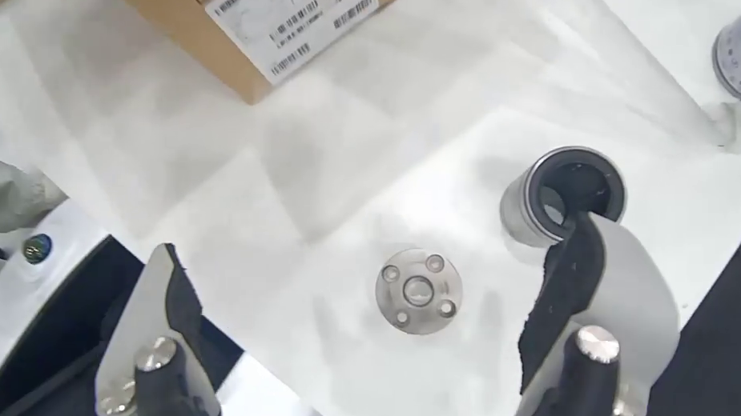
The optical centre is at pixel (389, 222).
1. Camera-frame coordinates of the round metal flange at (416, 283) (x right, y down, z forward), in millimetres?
(26, 38, 260)
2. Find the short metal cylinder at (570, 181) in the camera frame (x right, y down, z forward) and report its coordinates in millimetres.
(112, -27, 217)
